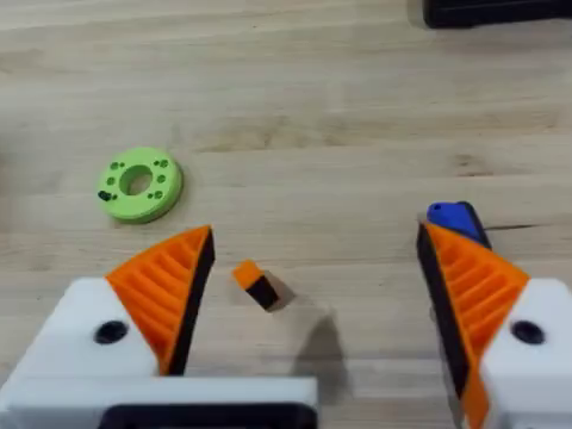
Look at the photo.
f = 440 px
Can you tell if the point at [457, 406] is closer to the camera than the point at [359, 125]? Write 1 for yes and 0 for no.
1
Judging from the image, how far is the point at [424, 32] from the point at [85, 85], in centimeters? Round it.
44 cm
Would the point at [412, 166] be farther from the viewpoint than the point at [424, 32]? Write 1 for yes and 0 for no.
0
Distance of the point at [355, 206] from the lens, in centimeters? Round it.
45 cm
